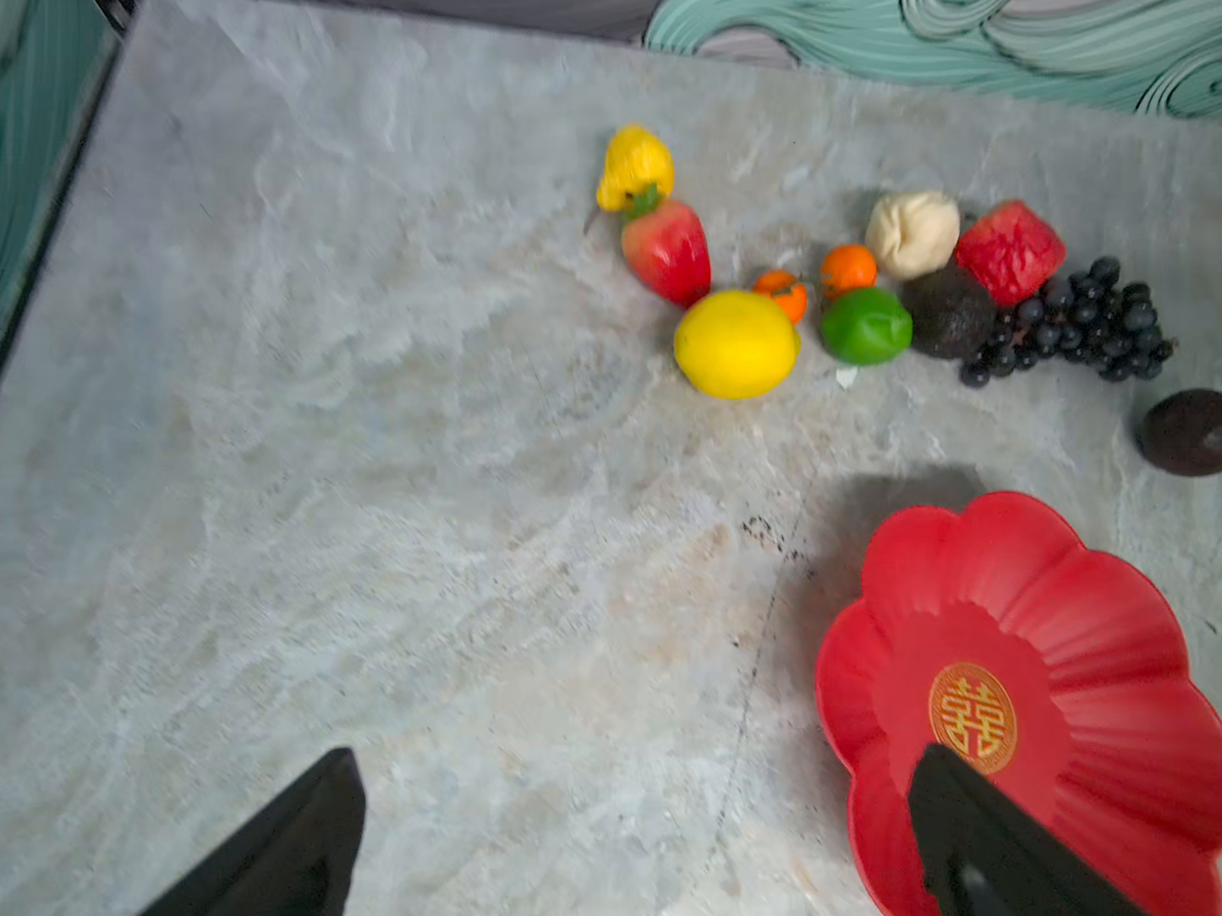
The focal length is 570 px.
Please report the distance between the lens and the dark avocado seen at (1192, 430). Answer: Approximately 413 millimetres.
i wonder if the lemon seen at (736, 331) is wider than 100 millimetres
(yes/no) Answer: No.
